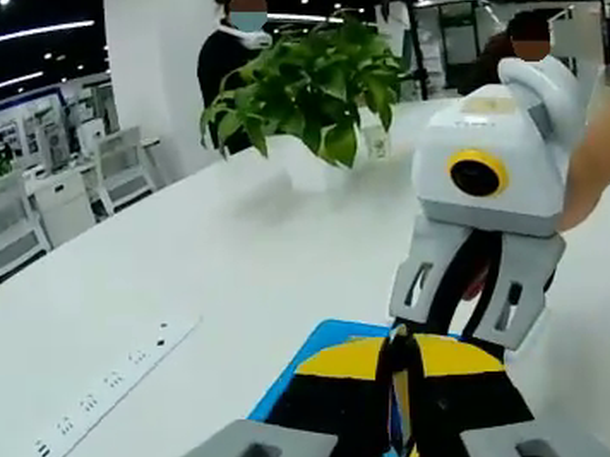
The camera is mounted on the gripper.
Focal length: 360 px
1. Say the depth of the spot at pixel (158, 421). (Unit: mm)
About 270 millimeters.
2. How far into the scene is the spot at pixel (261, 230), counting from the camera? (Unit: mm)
About 606 millimeters.
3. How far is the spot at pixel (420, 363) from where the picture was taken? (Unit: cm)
About 9.1 centimeters.
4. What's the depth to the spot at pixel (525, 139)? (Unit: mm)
About 123 millimeters.
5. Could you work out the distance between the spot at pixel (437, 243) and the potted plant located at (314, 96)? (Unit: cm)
About 45.8 centimeters.
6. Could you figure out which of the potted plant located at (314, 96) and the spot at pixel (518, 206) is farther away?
The potted plant located at (314, 96).
